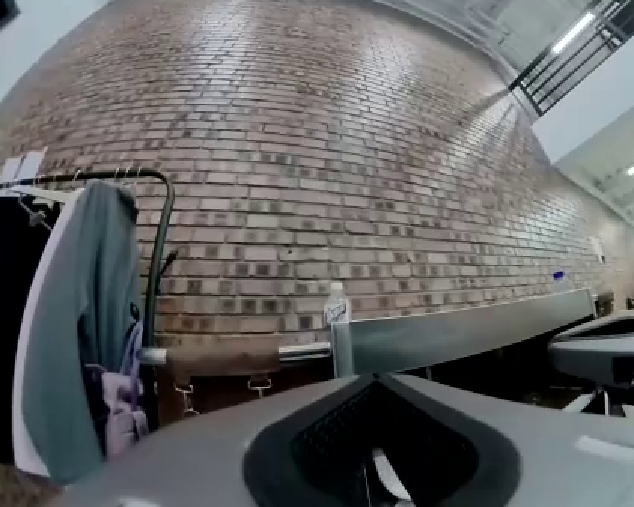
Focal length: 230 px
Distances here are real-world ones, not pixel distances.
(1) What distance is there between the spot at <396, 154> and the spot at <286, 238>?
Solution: 76.4 centimeters
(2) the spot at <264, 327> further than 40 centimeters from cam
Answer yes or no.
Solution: yes
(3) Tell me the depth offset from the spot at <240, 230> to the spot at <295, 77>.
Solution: 40.1 centimeters
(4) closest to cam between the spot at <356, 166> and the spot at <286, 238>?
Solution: the spot at <286, 238>
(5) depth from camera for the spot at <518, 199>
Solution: 124.5 centimeters
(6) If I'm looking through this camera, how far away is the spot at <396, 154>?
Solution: 112.2 centimeters
